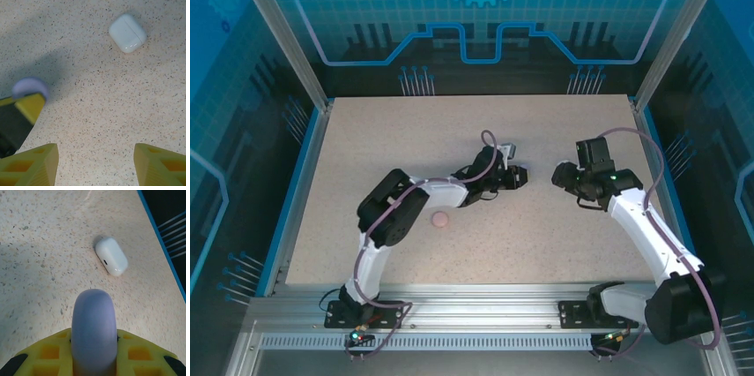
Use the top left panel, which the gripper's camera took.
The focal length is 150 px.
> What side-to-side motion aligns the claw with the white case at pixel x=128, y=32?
right 5.0 centimeters
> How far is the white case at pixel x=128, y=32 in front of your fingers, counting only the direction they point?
about 17.9 centimeters
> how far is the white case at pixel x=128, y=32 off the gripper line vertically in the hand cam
up 5.5 centimeters
